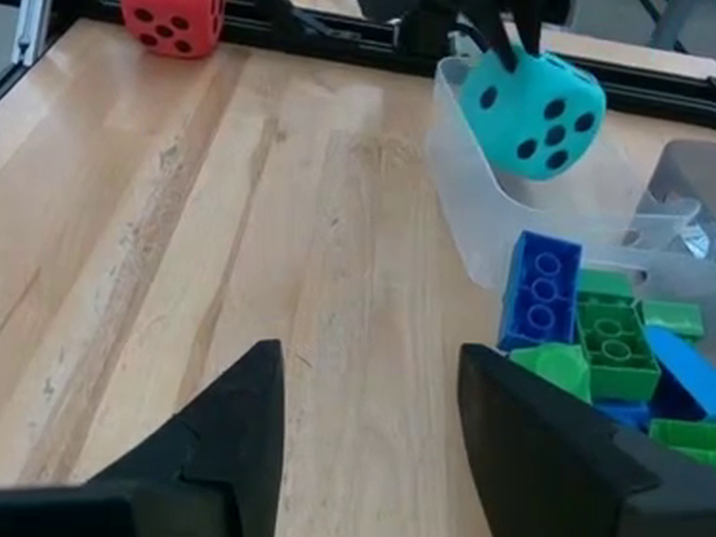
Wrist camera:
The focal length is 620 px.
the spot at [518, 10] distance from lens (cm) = 42
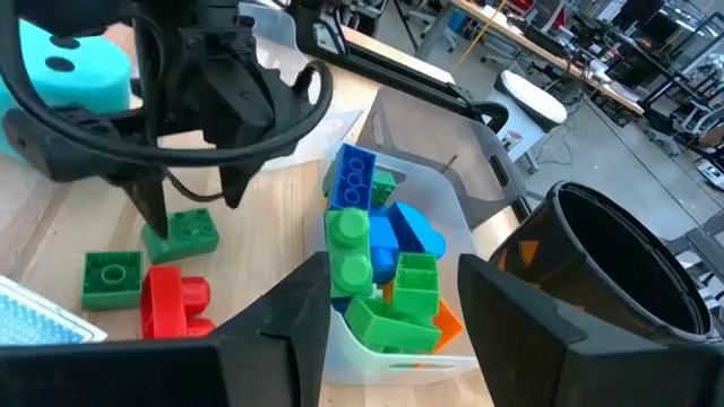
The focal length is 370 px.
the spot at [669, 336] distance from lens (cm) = 28
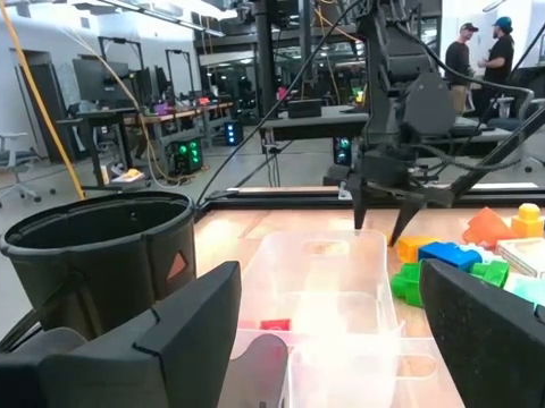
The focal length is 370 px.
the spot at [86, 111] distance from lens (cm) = 387
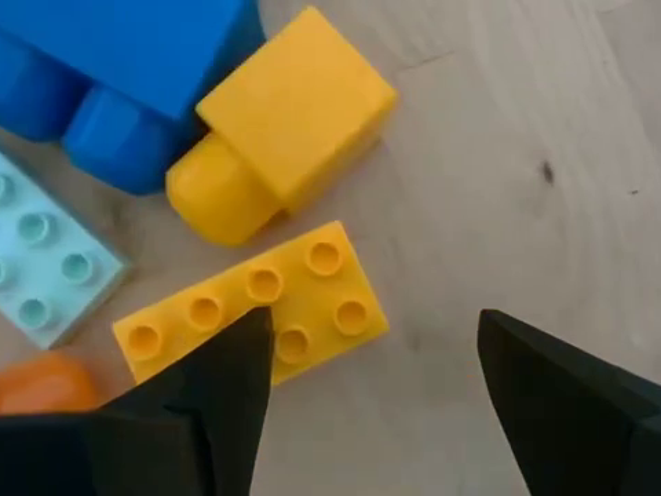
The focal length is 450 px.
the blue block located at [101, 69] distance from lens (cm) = 10
